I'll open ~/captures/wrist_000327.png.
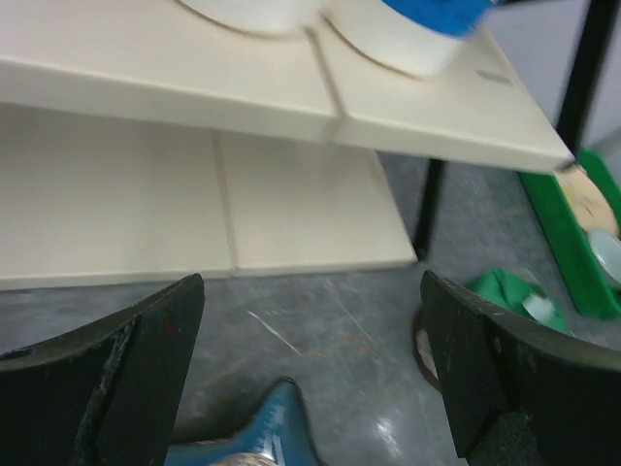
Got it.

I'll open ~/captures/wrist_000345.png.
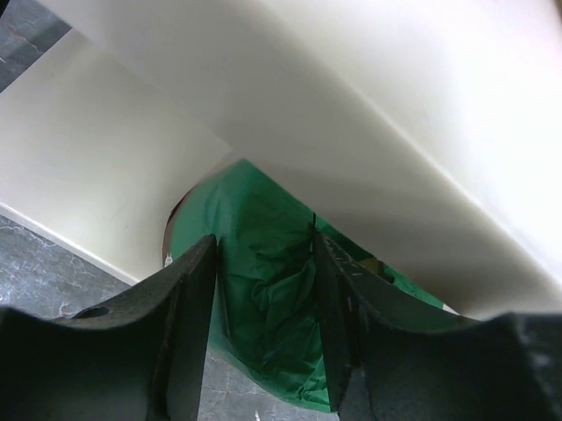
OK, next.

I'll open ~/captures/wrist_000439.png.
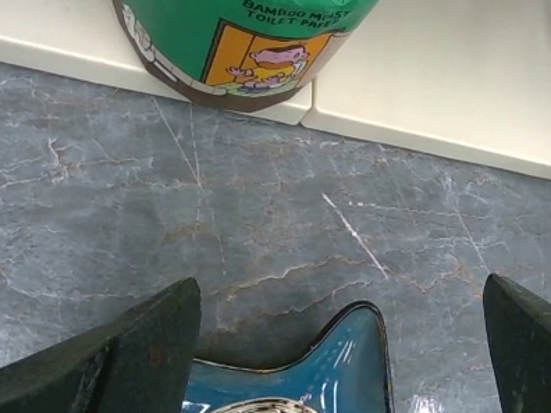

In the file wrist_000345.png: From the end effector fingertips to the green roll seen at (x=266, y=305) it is 27 millimeters.
